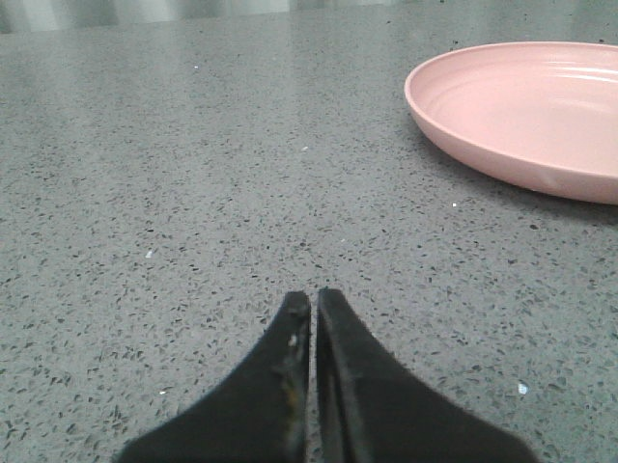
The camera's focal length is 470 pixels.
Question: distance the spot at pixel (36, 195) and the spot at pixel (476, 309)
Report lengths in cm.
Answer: 22.8

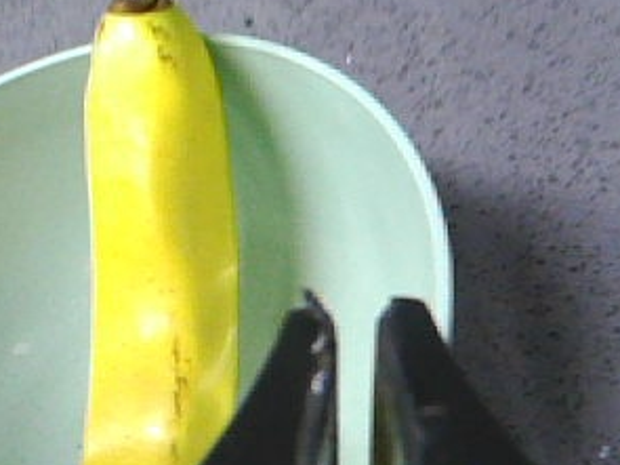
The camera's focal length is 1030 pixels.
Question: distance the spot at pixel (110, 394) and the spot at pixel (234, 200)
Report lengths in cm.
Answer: 6.5

